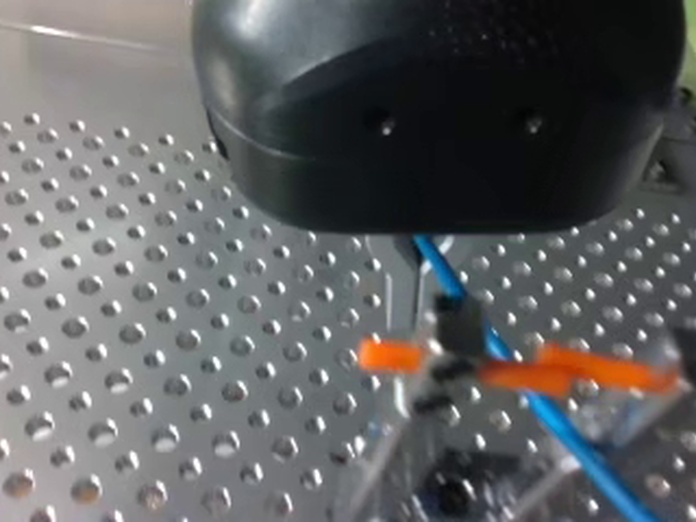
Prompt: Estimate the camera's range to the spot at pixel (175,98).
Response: 13.3 inches

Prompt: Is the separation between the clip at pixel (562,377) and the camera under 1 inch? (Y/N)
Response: N

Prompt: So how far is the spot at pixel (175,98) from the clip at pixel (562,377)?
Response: 11.9 inches

